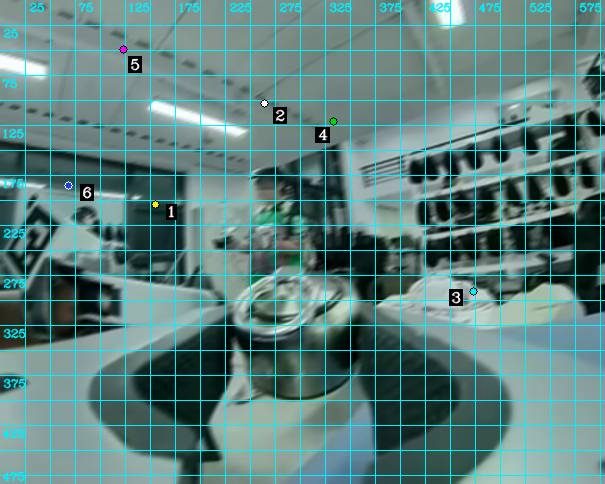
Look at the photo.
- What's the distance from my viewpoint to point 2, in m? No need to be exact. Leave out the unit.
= 2.7
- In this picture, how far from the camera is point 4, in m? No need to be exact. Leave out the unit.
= 3.5
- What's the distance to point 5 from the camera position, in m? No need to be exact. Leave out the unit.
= 1.4
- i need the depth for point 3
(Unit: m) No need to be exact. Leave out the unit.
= 1.2
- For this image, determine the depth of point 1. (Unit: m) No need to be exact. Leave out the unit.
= 3.8
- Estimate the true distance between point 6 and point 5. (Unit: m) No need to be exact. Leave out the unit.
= 2.4
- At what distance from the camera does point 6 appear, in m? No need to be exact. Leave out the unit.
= 2.7
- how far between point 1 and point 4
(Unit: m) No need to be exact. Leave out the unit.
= 3.2
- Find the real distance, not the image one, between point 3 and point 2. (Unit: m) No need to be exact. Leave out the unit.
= 2.8
